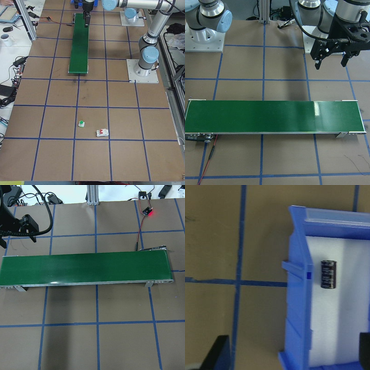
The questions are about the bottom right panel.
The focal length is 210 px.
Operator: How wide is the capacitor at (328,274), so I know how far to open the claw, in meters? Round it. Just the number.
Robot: 0.03
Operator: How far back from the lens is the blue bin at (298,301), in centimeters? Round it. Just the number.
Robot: 35
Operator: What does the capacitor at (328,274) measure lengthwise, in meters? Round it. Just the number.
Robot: 0.06
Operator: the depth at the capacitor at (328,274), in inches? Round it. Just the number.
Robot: 17
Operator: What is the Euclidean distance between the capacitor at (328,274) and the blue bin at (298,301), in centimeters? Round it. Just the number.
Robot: 11
